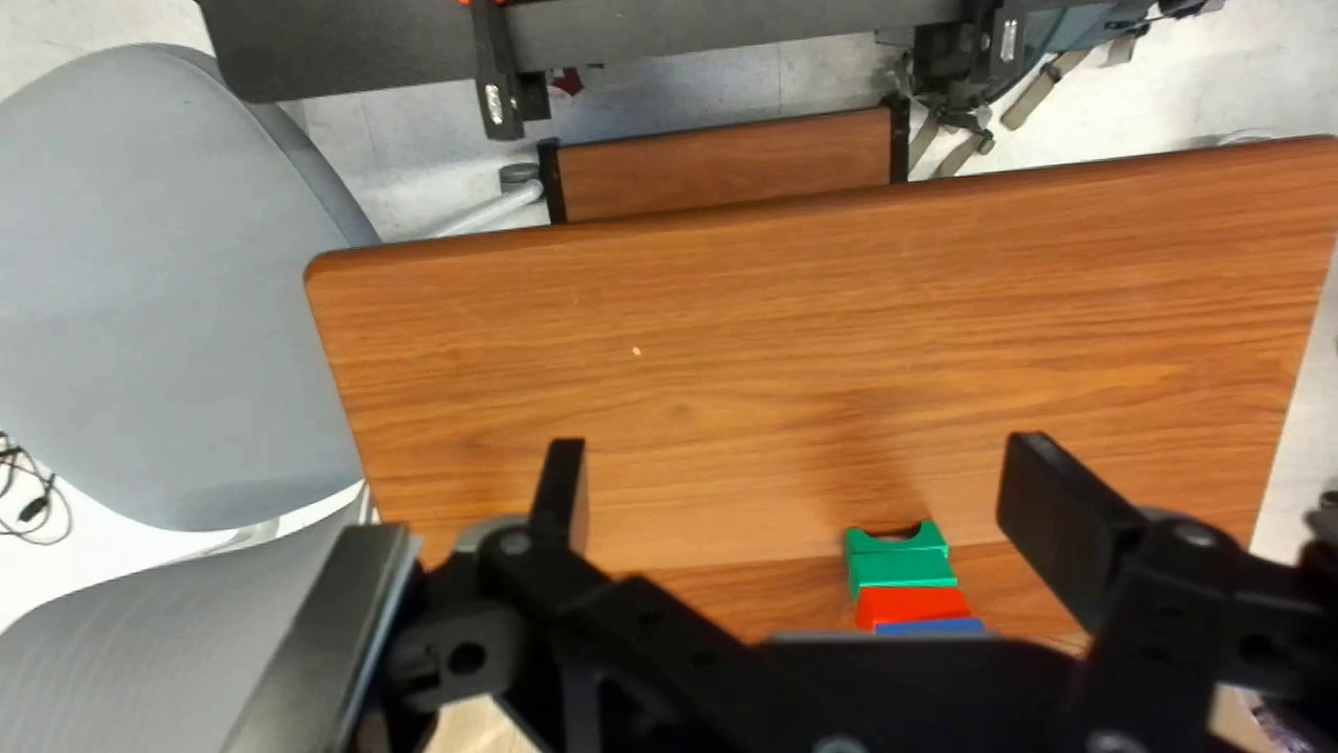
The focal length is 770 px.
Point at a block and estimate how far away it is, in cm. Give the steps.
Pixel: (890, 605)
Edges: (856, 610), (969, 610)
Apparent span = 969 - 856 = 113 px
Physical span ≈ 6.6 cm
Distance = focal length × physical span / apparent span = 770 × 6.6 / 113 = 45.0 cm
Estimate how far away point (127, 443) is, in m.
0.849
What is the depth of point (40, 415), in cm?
83.1
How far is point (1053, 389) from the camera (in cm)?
48.6
